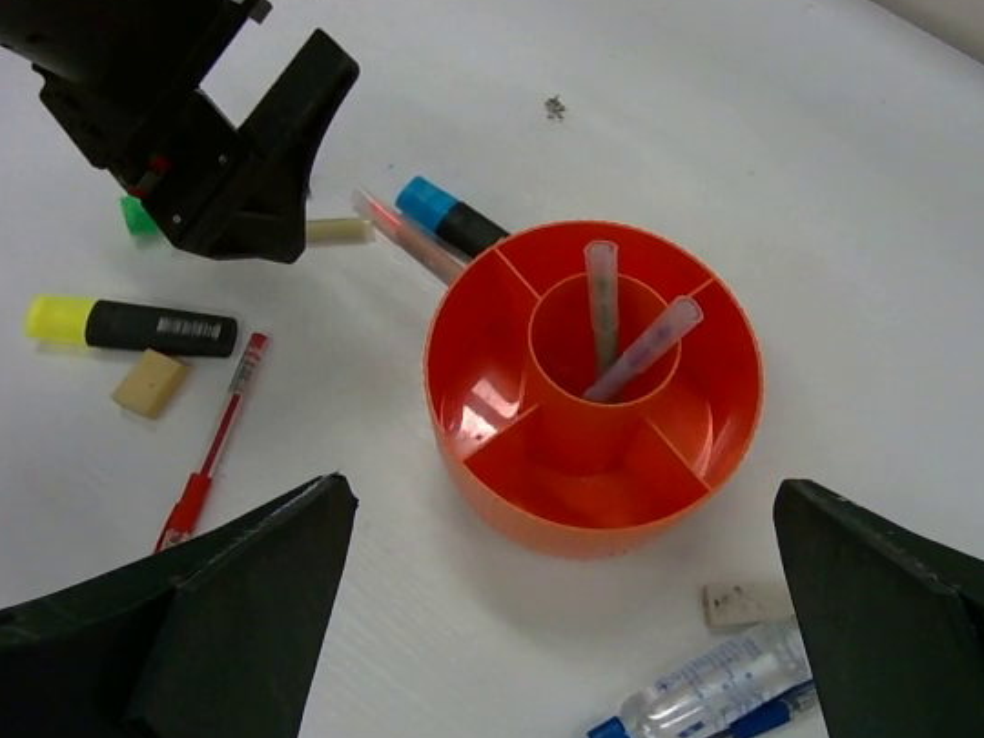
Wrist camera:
1. left or right of the gripper, the red pen?
[1] right
[2] left
2
2. Still short of the red pen after the jaws advance 5 cm straight ahead?
[1] No
[2] Yes
2
